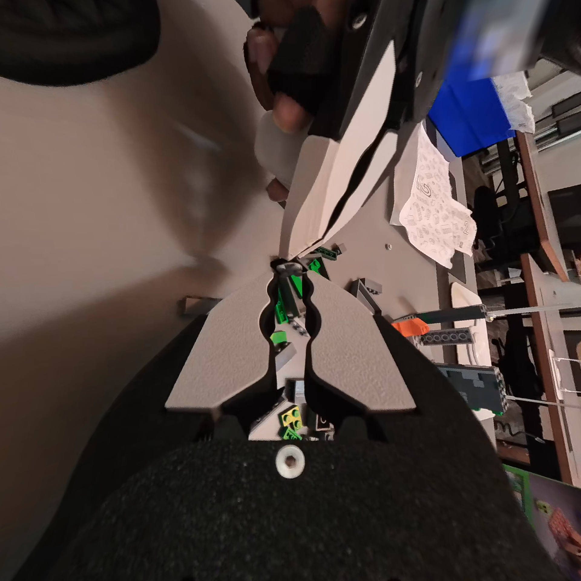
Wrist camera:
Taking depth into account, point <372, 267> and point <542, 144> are 5.52m apart.
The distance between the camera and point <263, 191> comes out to 0.20m.
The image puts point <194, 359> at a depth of 0.08m.
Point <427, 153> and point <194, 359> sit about 0.54m from each other.
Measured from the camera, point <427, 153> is 0.45m away.
